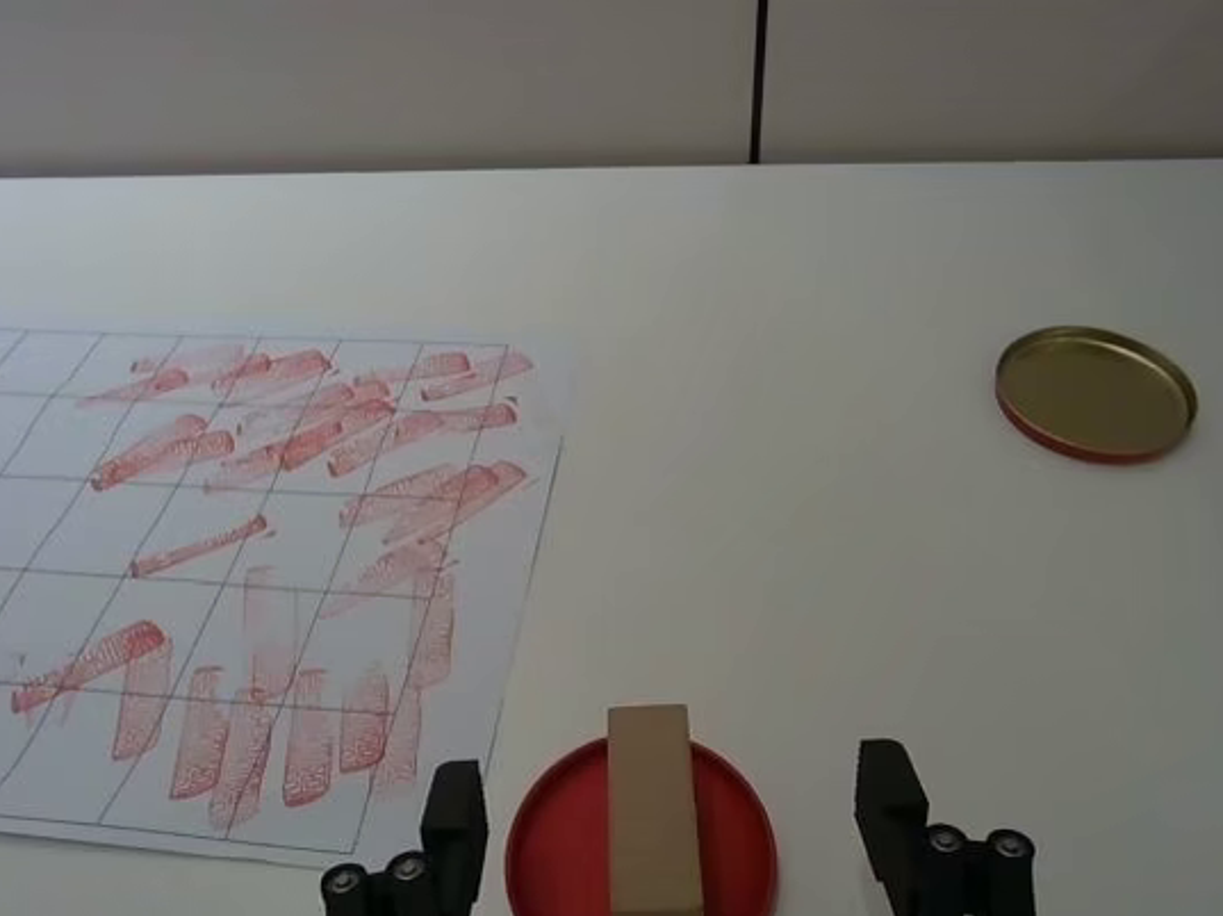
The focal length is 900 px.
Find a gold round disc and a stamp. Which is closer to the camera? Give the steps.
Gold round disc: at (1098, 395), depth ≈ 32.9 cm
Stamp: at (650, 828), depth ≈ 19.6 cm
Depths: 19.6 < 32.9
Closer: stamp
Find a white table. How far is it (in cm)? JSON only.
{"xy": [832, 525], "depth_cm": 29.8}
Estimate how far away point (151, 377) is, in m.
0.344
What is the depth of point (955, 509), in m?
0.301
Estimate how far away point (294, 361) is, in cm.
34.8
